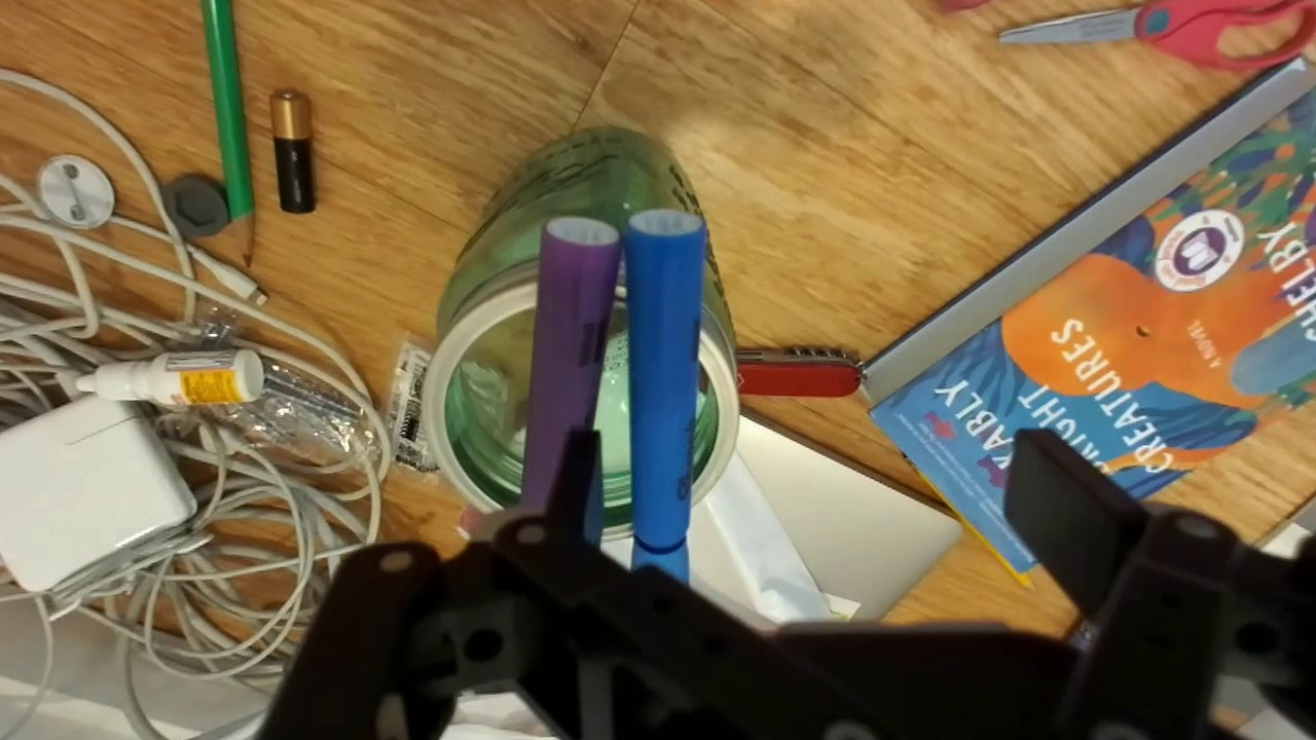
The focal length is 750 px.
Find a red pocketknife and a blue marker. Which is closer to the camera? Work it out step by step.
Red pocketknife: pixel (799, 372), depth ≈ 37.5 cm
Blue marker: pixel (664, 379), depth ≈ 17.6 cm
Compare the depths: 17.6 < 37.5
Answer: blue marker
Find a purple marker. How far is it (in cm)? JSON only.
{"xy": [571, 349], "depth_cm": 17.3}
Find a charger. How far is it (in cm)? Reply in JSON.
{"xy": [86, 492], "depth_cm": 34.5}
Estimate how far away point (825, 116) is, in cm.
32.8
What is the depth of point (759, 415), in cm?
39.9
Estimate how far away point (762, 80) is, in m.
0.319
